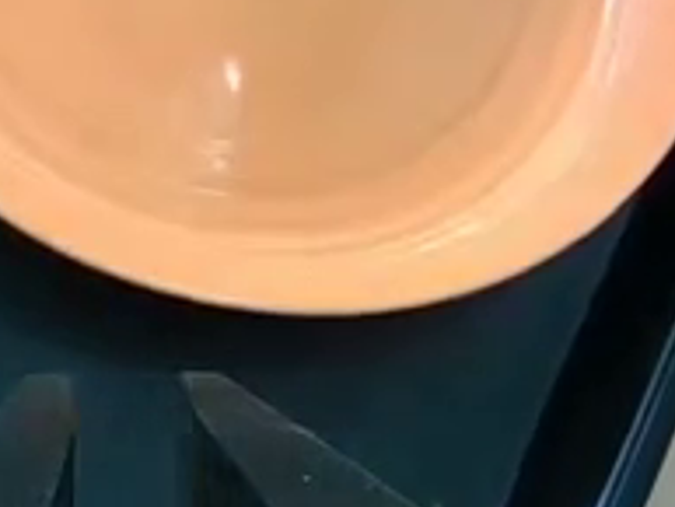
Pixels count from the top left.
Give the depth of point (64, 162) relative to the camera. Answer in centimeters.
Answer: 27.6 cm
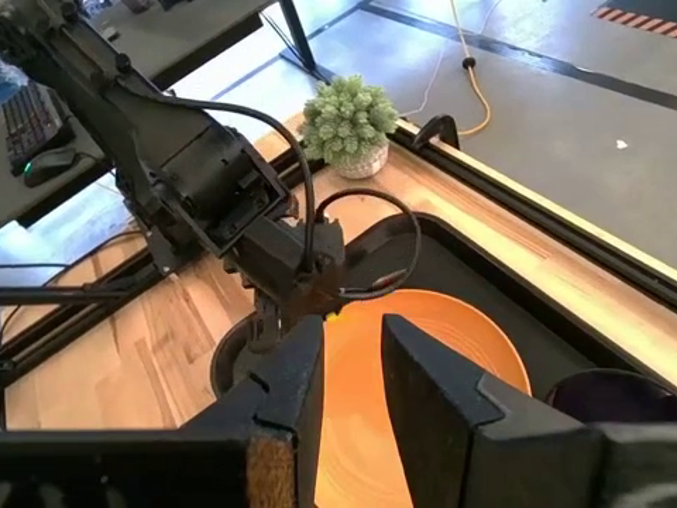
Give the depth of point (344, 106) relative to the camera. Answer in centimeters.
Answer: 64.1 cm
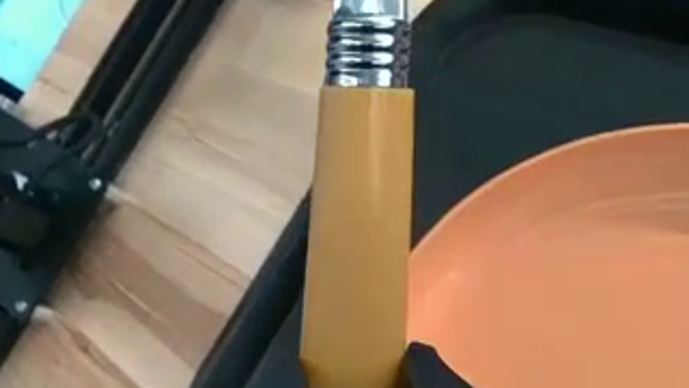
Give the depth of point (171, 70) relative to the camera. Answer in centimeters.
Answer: 54.8 cm
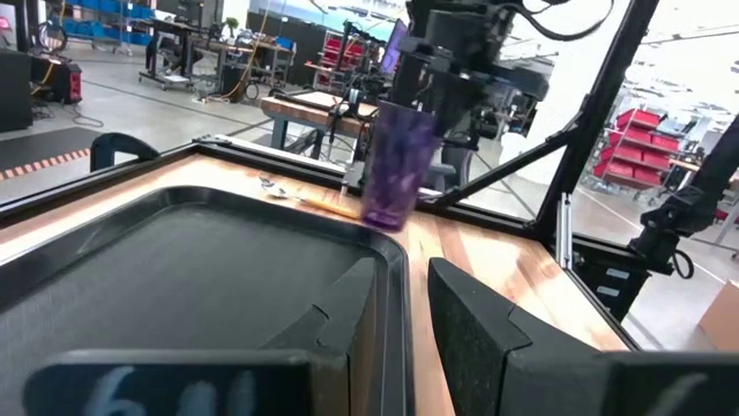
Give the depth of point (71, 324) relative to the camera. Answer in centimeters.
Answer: 29.3 cm
